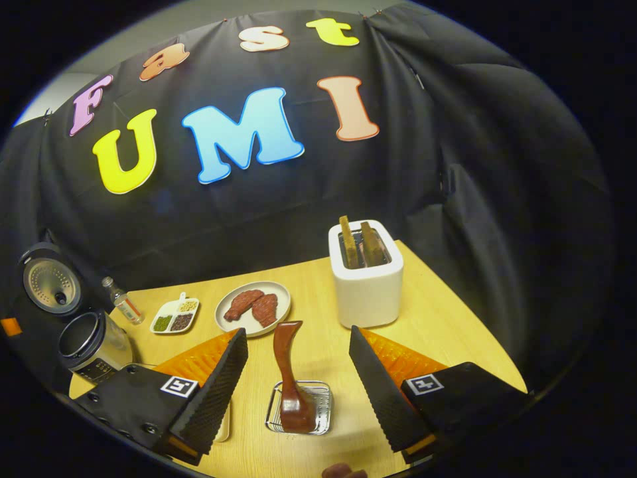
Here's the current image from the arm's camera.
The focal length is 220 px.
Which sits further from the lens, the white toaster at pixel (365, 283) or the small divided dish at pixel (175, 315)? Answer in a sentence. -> The small divided dish is further.
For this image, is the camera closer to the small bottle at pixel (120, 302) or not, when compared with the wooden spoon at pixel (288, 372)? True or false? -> false
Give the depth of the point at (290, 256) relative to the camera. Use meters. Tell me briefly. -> About 0.729 m from the camera.
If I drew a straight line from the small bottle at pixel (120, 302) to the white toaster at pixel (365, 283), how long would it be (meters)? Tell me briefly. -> Around 0.689 m, point to point.
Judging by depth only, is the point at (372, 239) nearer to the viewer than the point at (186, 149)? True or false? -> true
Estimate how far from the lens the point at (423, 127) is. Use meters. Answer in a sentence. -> I'd estimate 0.629 m.
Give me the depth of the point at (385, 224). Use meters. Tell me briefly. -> Close to 0.770 m.
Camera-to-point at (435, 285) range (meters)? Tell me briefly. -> Estimated at 0.450 m.
